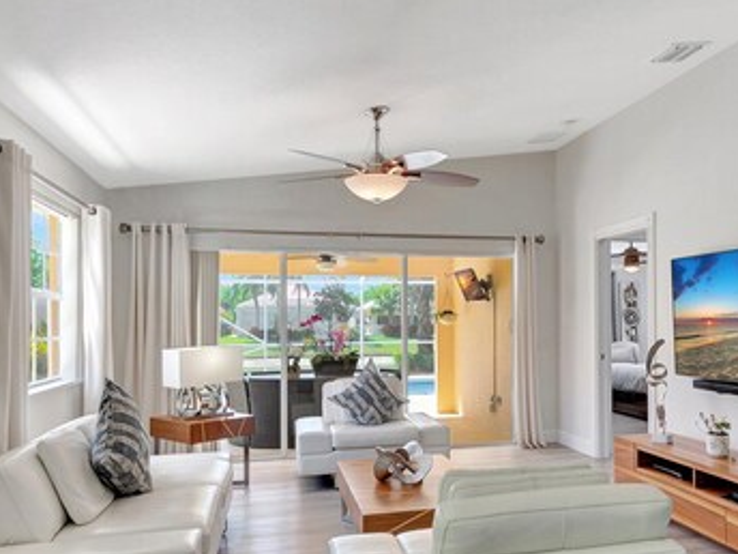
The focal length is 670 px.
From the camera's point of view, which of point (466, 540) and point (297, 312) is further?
point (297, 312)

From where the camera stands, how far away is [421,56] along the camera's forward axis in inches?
149

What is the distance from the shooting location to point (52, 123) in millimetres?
4350

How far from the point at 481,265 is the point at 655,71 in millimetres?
2923

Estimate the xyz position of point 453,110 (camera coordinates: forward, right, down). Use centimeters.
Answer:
(499, 65, -122)

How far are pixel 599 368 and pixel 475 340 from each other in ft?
4.87

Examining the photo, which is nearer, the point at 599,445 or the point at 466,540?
the point at 466,540

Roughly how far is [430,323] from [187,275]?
96.2 inches

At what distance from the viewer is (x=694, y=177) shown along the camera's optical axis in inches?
187

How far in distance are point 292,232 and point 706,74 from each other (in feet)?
12.8

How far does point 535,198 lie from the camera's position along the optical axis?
709cm

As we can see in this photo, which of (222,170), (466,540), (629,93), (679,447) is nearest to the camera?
(466,540)

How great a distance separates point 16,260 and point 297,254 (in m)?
3.37

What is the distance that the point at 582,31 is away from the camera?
3726mm

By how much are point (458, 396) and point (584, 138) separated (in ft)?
9.73

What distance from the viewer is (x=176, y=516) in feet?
10.3

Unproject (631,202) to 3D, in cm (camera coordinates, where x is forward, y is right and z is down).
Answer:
(558, 226, -63)

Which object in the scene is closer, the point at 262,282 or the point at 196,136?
the point at 196,136

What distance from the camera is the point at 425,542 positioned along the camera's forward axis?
249 centimetres

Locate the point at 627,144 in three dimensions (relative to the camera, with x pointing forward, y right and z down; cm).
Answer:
(565, 225, -114)

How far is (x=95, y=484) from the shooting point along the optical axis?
11.1 ft

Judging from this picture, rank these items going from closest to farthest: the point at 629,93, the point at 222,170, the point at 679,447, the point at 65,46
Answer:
the point at 65,46 < the point at 679,447 < the point at 629,93 < the point at 222,170

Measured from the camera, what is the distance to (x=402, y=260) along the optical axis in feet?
22.9
